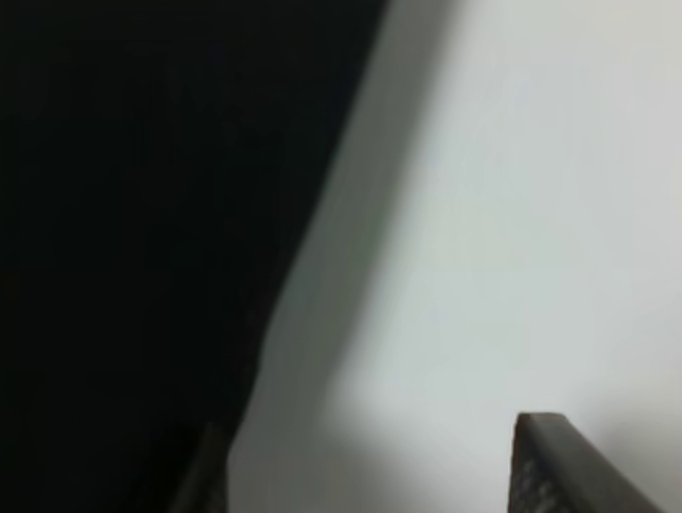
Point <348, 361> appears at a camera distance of 13.9 cm.
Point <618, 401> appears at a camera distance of 14.4 cm.
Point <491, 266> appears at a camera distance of 14.0 cm.
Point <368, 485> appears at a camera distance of 14.1 cm.
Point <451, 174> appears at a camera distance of 13.7 cm.
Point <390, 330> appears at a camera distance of 13.9 cm.
